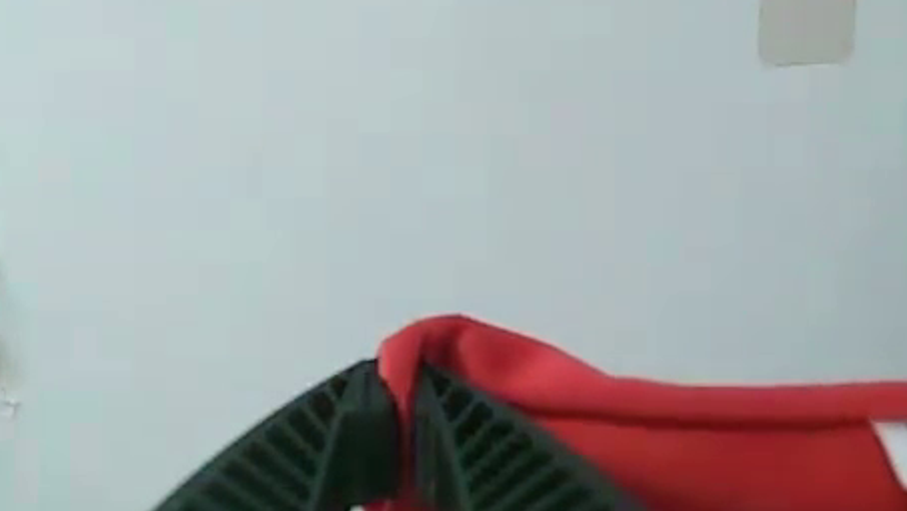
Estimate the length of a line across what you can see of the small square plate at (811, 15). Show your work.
True size ≈ 5.8 cm
Edges: (759, 14), (855, 14)
Size in the image = 855 − 759 = 96 px
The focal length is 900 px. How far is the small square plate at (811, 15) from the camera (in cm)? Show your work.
Distance = focal length × true size ÷ size in the image = 900 × 5.8 ÷ 96 = 54.4 cm
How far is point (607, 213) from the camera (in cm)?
59.1
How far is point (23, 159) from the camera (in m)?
0.59
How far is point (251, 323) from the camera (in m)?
0.61
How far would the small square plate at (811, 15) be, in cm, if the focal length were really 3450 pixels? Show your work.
Distance = focal length × true size ÷ size in the image = 3450 × 5.8 ÷ 96 = 208.4 cm
